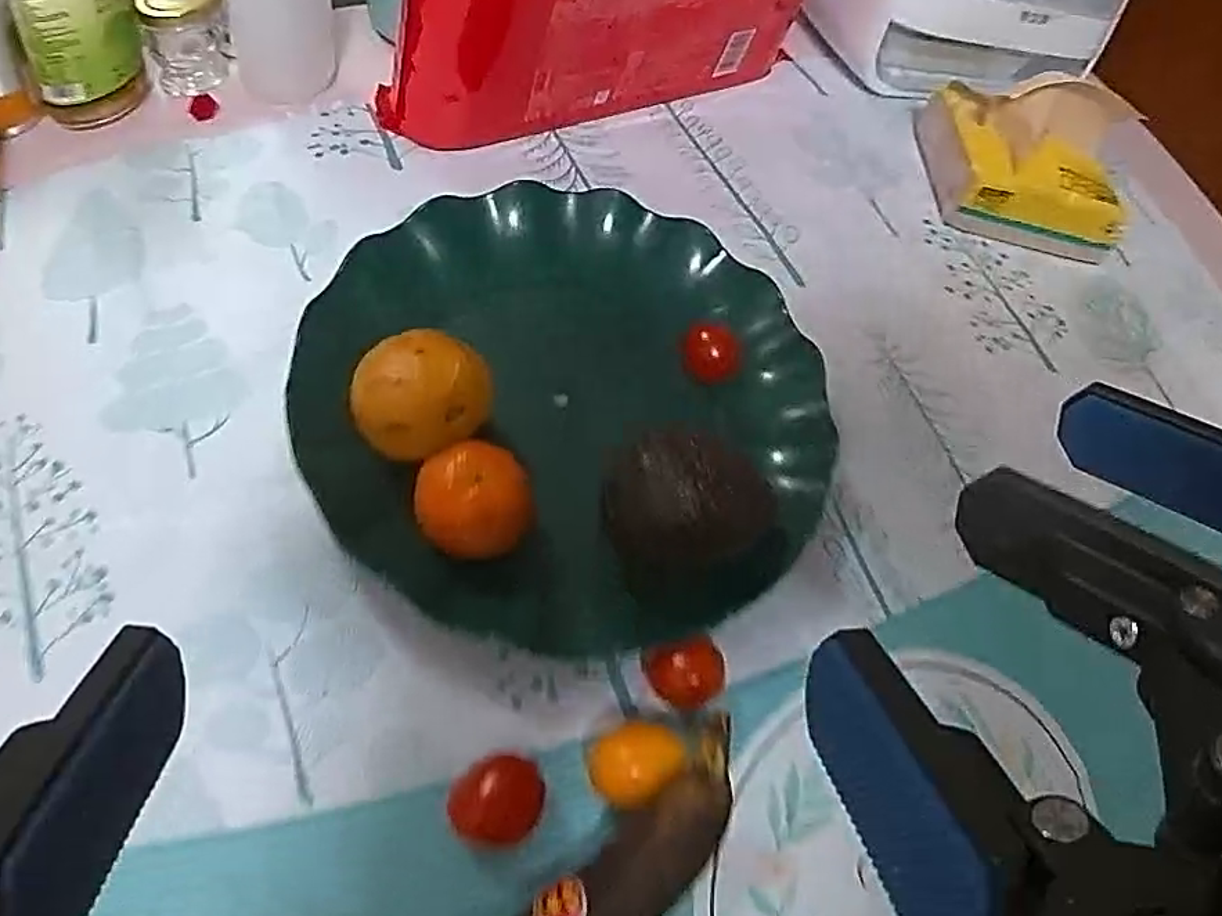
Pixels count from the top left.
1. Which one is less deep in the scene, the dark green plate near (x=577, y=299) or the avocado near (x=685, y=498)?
That would be the avocado.
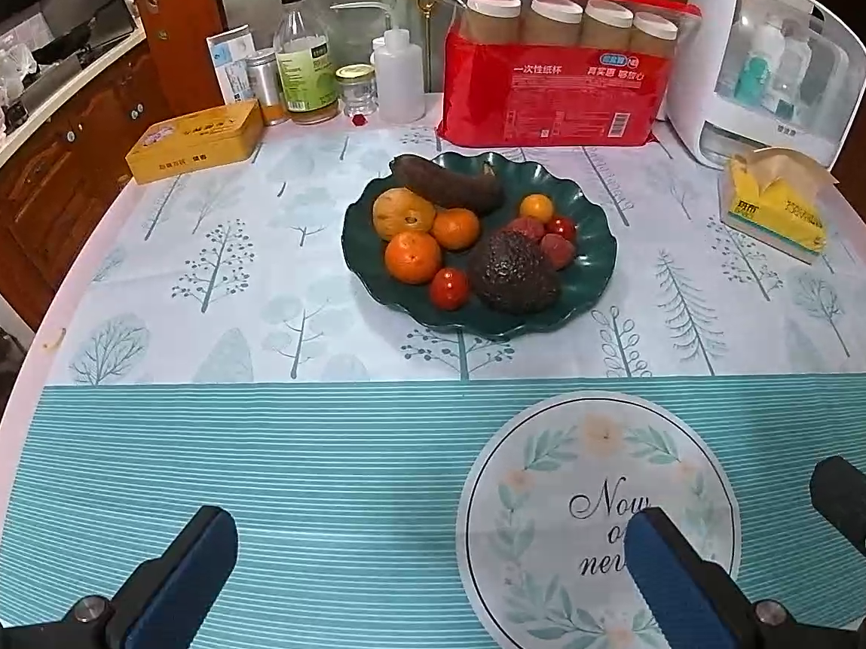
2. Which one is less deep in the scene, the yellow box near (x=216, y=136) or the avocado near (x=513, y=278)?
That would be the avocado.
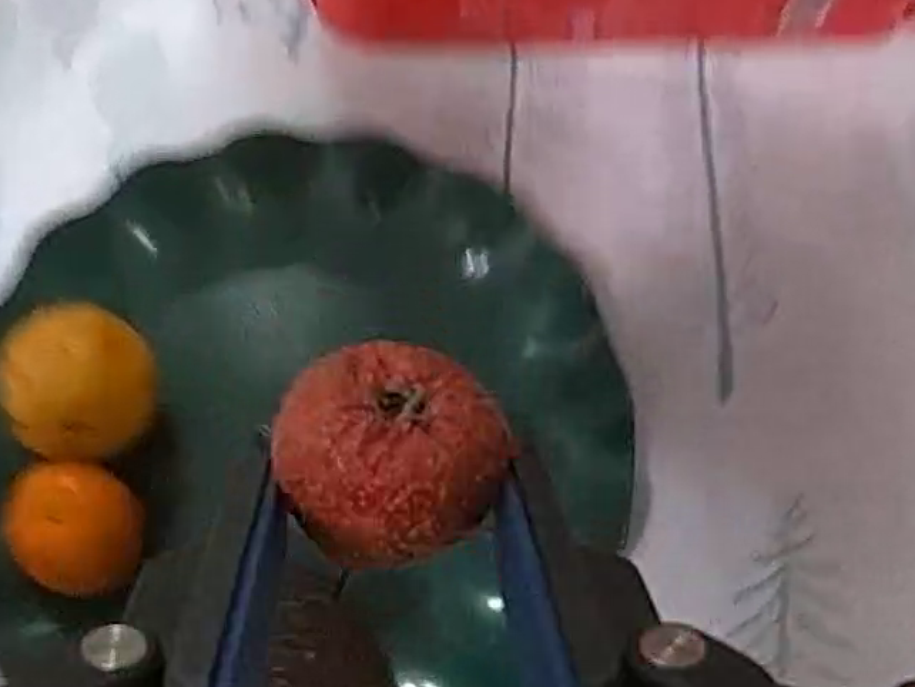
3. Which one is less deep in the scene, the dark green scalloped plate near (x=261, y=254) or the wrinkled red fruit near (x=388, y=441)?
That would be the wrinkled red fruit.
